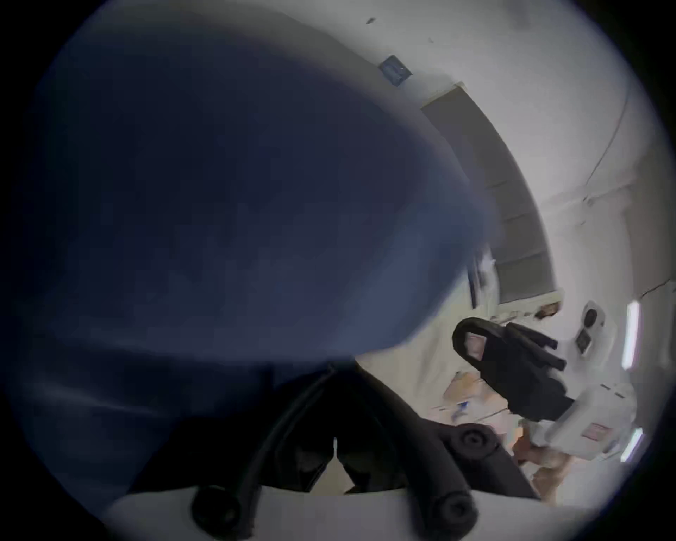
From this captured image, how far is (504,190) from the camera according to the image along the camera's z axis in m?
0.602

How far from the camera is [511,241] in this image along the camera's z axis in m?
0.602

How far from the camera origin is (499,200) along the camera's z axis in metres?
0.621

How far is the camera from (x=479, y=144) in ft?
2.114
